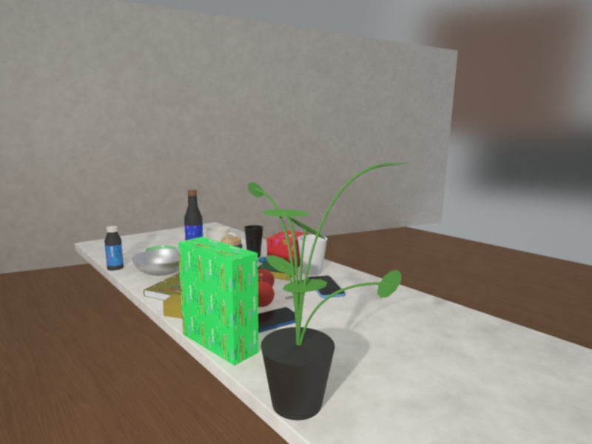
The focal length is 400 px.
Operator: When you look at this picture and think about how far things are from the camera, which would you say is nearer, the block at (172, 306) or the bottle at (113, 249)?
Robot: The block, by the look of it.
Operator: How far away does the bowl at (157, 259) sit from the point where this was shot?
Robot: 126.7 cm from the camera.
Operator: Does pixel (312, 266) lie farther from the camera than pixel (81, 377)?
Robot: No.
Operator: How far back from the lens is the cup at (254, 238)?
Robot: It's 133.9 cm away.
